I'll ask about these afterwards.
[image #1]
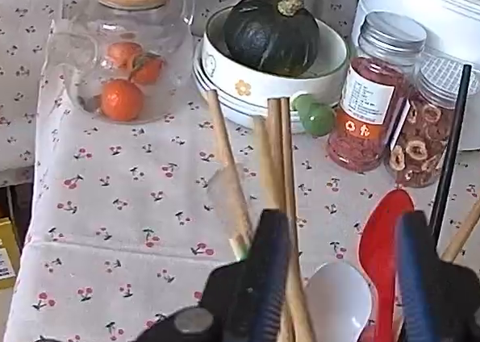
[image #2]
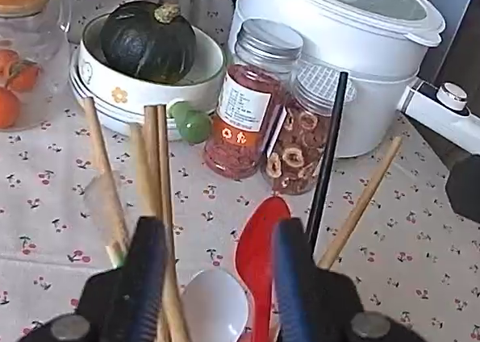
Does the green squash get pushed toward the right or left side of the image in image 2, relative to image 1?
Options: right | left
left
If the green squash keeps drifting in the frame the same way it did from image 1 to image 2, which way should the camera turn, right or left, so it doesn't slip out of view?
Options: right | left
left
